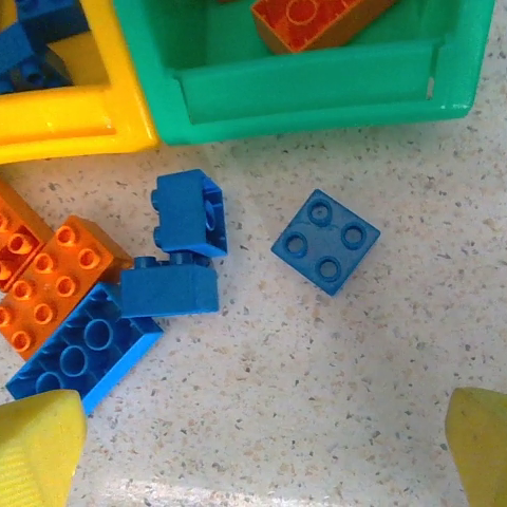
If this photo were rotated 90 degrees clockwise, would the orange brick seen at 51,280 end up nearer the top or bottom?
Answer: top
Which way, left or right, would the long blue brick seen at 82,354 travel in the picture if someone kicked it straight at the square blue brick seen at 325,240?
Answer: right
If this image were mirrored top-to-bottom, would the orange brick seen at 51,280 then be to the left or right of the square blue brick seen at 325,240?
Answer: left
